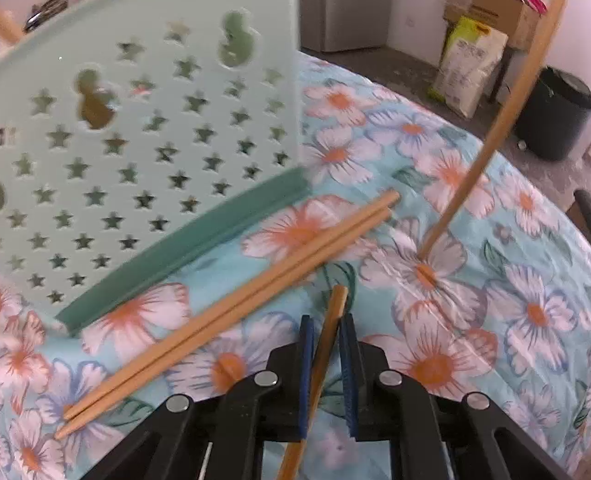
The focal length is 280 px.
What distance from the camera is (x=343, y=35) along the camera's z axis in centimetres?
151.5

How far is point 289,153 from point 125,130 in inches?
3.50

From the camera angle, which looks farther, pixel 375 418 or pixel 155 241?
pixel 155 241

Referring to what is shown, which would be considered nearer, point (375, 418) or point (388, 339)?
point (375, 418)

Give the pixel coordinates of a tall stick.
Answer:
(497, 122)

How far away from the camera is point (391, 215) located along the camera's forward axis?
15.9 centimetres

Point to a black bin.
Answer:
(552, 113)

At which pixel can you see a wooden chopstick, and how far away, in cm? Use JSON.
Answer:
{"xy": [329, 329], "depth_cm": 11.7}

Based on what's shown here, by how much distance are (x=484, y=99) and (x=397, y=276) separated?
5.986ft

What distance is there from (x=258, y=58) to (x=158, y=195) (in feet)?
0.245

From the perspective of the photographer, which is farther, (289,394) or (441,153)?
(441,153)

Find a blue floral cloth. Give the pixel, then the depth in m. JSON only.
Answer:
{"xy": [483, 315], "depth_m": 0.118}

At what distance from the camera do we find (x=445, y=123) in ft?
0.705

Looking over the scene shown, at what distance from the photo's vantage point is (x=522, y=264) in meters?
0.132

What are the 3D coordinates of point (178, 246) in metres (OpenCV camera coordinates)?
(-0.062, 0.003, 0.142)

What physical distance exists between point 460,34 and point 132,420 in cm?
163.7

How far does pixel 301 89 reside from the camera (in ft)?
0.777

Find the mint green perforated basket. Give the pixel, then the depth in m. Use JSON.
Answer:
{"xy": [128, 141], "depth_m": 0.094}

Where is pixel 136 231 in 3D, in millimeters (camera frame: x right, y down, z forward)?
(-78, -5, 123)

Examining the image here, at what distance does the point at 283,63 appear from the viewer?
0.110 meters

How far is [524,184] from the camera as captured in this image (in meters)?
0.177

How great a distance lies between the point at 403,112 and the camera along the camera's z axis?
0.218 m
